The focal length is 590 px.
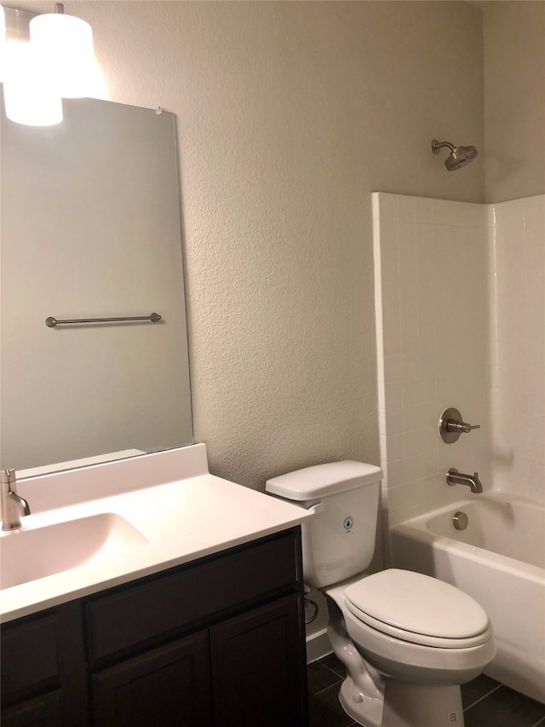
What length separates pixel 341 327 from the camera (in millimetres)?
2236

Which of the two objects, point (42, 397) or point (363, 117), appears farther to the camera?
point (363, 117)

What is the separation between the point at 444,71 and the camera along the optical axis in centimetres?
255

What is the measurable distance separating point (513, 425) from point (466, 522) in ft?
1.65

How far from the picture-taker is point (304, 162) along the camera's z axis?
2.09 meters

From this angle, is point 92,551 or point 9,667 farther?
point 92,551

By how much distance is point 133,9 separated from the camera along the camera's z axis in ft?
5.51

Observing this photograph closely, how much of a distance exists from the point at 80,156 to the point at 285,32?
892 mm

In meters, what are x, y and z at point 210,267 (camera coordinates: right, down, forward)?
(-0.20, -0.30, 1.88)

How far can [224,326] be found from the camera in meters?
1.92

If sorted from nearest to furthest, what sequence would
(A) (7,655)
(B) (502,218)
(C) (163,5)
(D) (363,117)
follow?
(A) (7,655) < (C) (163,5) < (D) (363,117) < (B) (502,218)

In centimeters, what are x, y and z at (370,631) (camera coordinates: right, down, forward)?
(27, 75, 167)

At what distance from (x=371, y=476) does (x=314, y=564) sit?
13.8 inches

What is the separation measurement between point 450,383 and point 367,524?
0.87 m

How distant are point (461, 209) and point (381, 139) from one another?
1.77ft

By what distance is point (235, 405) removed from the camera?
1958 mm

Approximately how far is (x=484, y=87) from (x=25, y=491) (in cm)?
256

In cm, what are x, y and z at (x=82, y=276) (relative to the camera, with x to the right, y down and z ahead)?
(-52, -24, 163)

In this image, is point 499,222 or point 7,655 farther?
point 499,222

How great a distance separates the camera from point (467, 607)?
5.47 feet

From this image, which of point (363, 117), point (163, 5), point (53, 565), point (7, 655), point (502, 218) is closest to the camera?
point (7, 655)

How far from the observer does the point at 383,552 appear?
2.41 metres

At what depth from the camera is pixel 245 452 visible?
6.54 feet
